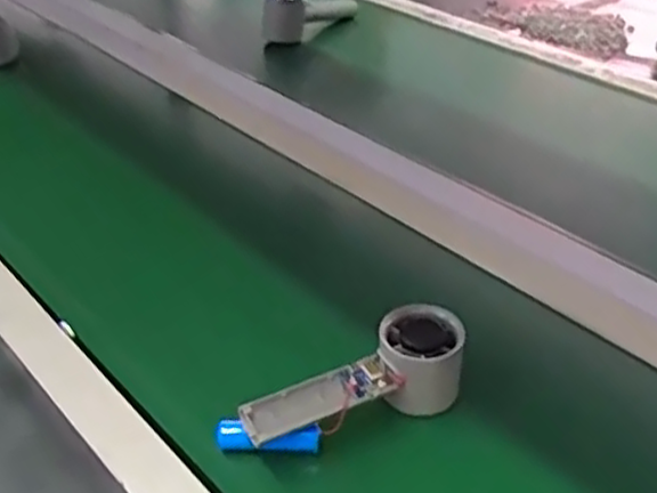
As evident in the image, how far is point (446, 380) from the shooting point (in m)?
0.550

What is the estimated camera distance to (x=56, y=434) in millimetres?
566

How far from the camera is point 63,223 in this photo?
124.7 centimetres

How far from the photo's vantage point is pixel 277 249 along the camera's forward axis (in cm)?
138.2

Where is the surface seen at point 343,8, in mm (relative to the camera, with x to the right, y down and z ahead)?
(21, -332, 1153)

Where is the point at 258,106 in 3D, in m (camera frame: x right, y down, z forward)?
(-0.091, -0.182, 1.072)

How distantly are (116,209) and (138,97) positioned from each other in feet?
0.700

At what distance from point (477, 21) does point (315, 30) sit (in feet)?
0.758

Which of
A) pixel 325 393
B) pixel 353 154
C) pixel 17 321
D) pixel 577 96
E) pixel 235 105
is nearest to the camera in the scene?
pixel 325 393

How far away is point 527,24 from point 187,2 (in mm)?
943

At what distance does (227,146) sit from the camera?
121.4 cm

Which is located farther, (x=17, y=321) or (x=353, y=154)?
(x=353, y=154)

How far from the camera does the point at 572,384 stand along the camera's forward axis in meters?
0.628

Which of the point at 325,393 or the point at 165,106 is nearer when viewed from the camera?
the point at 325,393

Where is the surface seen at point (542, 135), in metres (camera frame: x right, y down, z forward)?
(0.469, -0.244, 1.810)

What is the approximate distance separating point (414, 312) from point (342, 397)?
0.263ft

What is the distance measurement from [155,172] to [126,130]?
10.5cm

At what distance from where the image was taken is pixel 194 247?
54.16 inches

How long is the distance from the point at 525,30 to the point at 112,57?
543 millimetres

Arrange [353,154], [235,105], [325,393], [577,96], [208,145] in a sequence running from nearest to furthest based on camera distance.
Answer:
1. [325,393]
2. [353,154]
3. [235,105]
4. [208,145]
5. [577,96]

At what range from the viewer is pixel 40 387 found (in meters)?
0.597

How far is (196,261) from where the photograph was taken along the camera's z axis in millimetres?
1389
